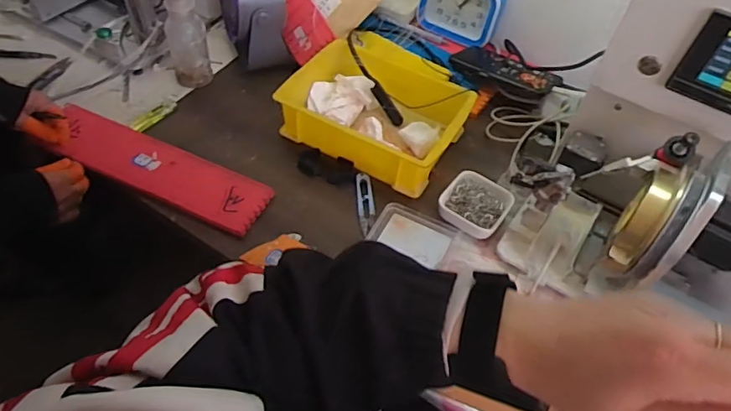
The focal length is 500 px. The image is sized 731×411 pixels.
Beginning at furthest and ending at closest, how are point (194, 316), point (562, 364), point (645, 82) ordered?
point (645, 82), point (194, 316), point (562, 364)

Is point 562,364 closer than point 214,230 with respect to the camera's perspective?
Yes

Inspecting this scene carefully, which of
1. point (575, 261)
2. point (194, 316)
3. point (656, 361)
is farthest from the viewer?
point (575, 261)

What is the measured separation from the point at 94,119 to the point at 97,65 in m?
0.141

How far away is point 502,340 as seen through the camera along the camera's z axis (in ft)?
0.957

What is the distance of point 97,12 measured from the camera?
87.9 centimetres

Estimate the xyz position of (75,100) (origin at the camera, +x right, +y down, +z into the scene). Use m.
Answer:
(-0.433, -0.157, 0.741)

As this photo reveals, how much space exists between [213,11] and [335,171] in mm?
423

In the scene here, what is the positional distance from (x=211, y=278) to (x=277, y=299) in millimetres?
53

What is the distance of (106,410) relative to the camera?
0.752 feet

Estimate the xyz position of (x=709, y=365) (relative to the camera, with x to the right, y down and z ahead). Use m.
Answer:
(0.154, 0.071, 0.222)

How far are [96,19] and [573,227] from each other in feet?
2.829

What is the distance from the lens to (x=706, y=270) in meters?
0.630

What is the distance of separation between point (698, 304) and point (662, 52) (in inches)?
12.06

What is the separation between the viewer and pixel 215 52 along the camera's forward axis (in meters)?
0.839

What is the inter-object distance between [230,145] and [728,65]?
0.595 metres

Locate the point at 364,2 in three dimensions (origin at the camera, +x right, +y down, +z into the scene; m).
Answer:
(-0.002, -0.332, 0.815)

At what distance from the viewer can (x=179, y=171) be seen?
67.5 cm

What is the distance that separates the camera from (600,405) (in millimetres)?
252

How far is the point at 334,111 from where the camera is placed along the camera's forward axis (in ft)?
2.411

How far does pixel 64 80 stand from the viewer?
0.757 meters

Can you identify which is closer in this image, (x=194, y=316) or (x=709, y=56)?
(x=194, y=316)

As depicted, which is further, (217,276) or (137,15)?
(137,15)
